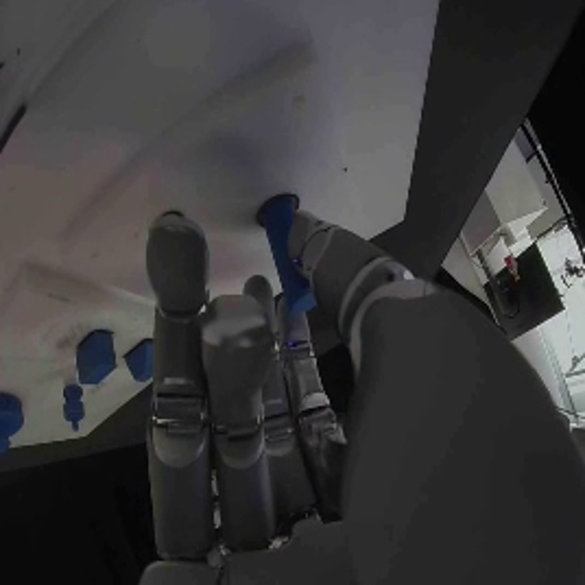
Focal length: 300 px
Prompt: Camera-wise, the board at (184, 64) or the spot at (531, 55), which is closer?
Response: The board at (184, 64).

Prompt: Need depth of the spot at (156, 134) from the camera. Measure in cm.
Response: 8.6 centimetres.

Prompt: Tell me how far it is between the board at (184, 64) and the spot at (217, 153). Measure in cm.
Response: 3.3 centimetres.

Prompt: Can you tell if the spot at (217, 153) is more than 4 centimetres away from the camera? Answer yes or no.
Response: Yes.

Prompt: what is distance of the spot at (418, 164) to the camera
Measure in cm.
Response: 17.5 centimetres.

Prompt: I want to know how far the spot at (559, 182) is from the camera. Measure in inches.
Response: 34.5 inches.

